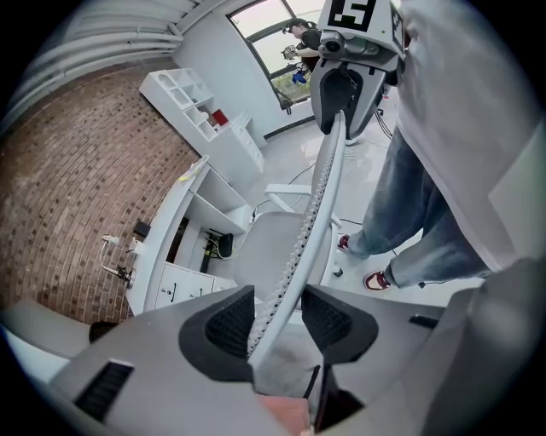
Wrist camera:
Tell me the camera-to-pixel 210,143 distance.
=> Depth: 1.38m.
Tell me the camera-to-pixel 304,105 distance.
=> Depth: 1.83m.
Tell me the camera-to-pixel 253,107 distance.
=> Depth: 1.78m.
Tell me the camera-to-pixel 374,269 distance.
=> Depth: 0.68m.
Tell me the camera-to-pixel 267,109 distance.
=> Depth: 1.84m.
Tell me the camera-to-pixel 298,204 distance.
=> Depth: 1.22m.
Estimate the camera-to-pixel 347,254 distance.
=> Depth: 0.81m.
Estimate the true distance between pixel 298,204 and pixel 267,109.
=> 1.93m or so.
